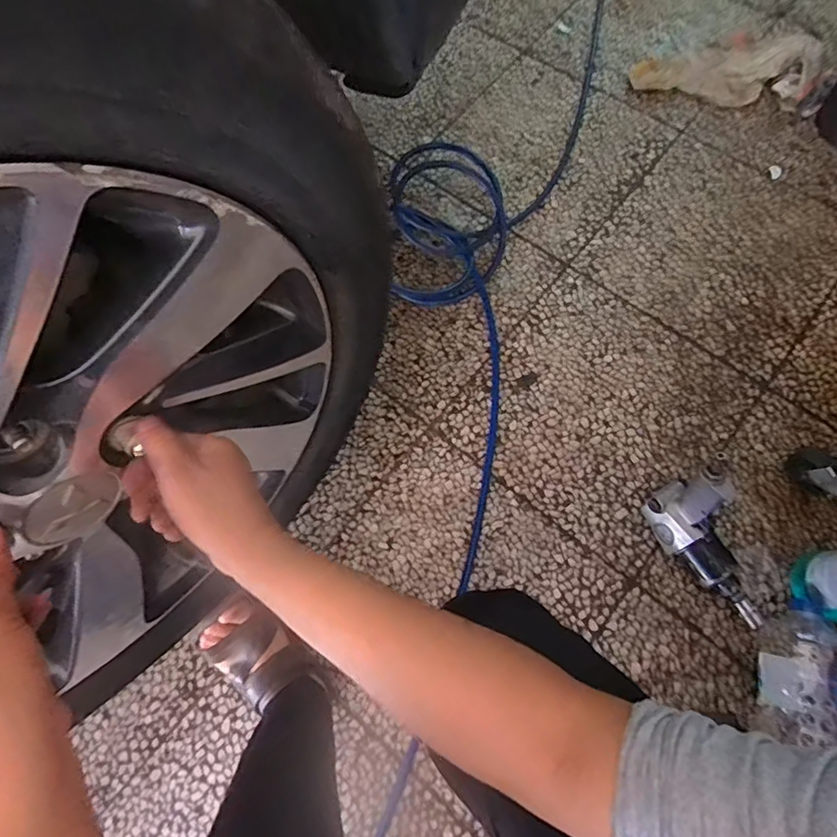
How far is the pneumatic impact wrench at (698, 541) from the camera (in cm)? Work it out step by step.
Opposite edges: (697, 473), (758, 629)
Real span across the view ≈ 22.6 cm
Apparent span = √((758 - 697)² + (629 - 473)²) = 168 px
Focal length ≈ 520 px
Distance = focal length · real span / apparent span = 520 · 22.6 / 168 = 70.0 cm
